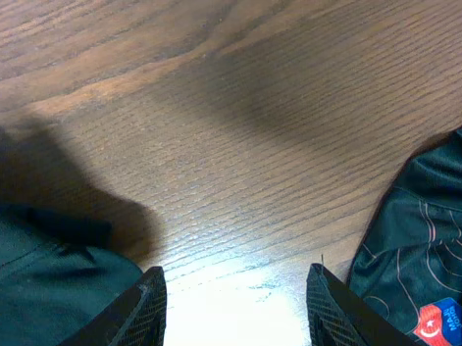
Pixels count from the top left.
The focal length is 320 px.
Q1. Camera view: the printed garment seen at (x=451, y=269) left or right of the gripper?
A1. right

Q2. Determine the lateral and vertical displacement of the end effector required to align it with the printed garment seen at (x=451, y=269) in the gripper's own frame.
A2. 156 millimetres right; 85 millimetres down

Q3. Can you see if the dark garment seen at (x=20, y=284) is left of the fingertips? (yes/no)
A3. yes

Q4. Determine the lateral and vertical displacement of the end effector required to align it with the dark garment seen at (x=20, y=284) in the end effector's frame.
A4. 143 millimetres left; 82 millimetres down

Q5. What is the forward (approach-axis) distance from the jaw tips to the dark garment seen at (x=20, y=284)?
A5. 87 millimetres

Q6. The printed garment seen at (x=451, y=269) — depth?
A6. 228 millimetres

